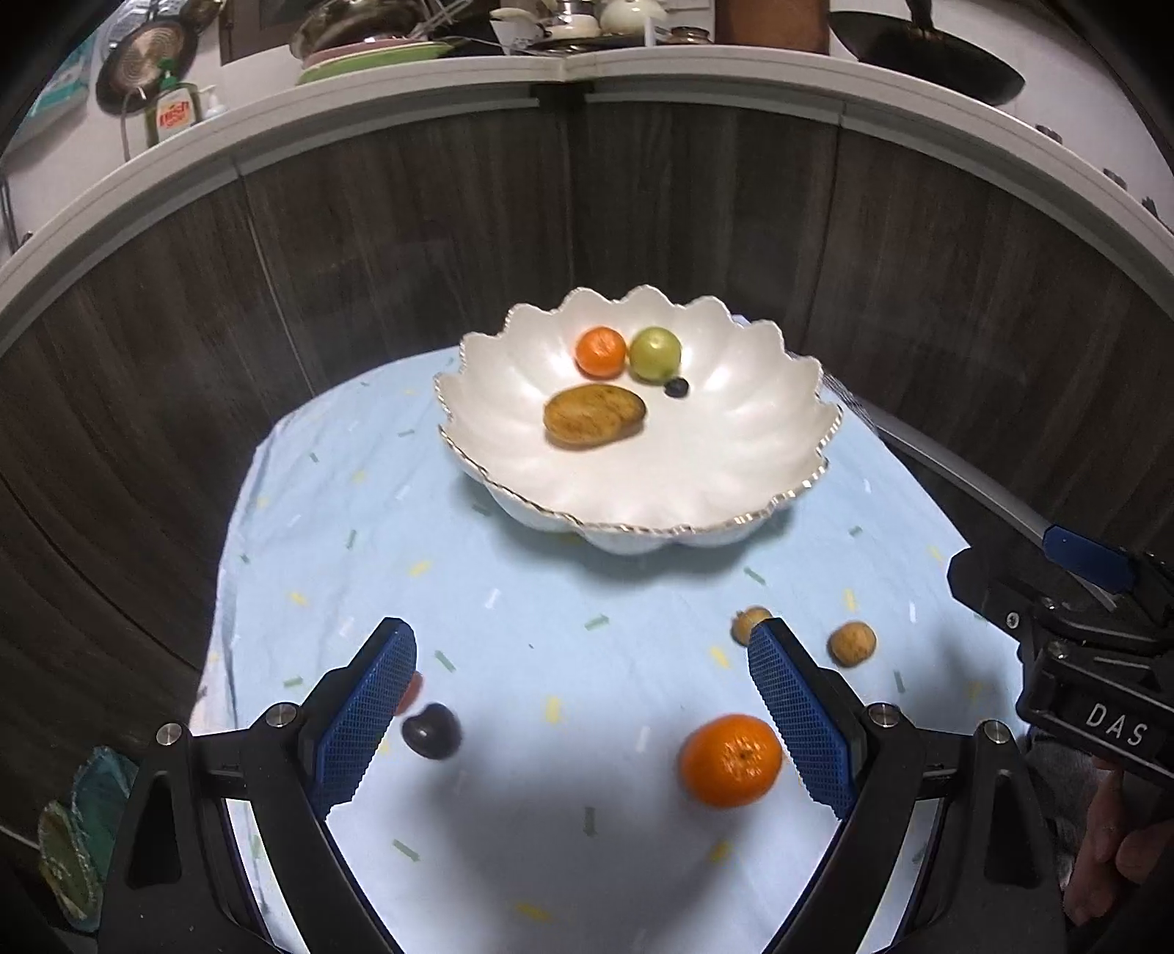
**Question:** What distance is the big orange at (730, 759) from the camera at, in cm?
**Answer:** 16.5 cm.

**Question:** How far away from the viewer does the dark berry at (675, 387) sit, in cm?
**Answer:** 37.3 cm.

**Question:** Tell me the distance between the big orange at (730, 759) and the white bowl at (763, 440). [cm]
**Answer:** 24.0 cm.

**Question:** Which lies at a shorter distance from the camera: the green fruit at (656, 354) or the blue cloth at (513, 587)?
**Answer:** The blue cloth.

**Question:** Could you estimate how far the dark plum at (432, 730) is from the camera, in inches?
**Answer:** 7.5 in.

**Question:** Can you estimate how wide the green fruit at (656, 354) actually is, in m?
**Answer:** 0.046 m.

